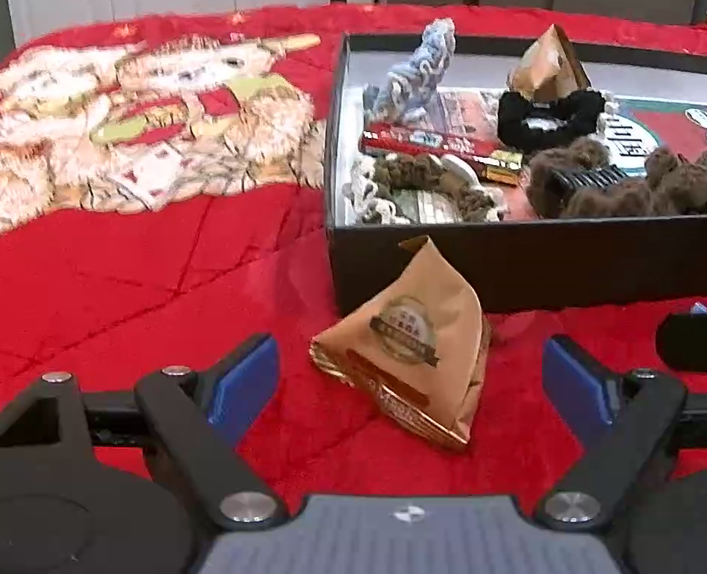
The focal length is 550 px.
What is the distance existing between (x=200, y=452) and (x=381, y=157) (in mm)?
192

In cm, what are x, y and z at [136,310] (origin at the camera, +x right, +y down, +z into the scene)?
(-8.6, 1.1, 20.6)

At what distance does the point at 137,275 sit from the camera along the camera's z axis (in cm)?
22.0

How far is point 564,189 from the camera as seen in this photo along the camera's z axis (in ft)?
0.69

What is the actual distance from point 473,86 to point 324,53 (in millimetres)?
143

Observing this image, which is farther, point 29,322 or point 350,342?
point 29,322

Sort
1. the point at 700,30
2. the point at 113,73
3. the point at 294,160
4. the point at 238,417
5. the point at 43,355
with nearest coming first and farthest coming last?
the point at 238,417 → the point at 43,355 → the point at 294,160 → the point at 113,73 → the point at 700,30

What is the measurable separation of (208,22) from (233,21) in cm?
2.8

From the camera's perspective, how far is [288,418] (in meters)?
0.17

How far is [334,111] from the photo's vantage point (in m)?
0.25

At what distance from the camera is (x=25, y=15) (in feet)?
5.15

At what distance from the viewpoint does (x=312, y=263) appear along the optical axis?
22.5cm

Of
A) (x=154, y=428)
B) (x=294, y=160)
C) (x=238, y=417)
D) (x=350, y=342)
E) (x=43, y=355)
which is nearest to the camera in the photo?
(x=154, y=428)

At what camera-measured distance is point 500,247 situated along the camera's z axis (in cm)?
17.7

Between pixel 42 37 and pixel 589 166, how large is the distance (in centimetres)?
57.5

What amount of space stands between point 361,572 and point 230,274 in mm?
178

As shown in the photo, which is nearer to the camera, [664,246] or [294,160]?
[664,246]

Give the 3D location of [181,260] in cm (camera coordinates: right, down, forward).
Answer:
(-7.3, -1.0, 22.7)

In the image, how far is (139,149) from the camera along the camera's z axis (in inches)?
11.80

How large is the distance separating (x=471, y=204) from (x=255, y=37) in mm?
330

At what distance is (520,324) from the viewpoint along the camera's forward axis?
0.20 metres

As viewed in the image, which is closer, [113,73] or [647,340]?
[647,340]

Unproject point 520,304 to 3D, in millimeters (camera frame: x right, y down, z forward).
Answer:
(61, 7, 197)
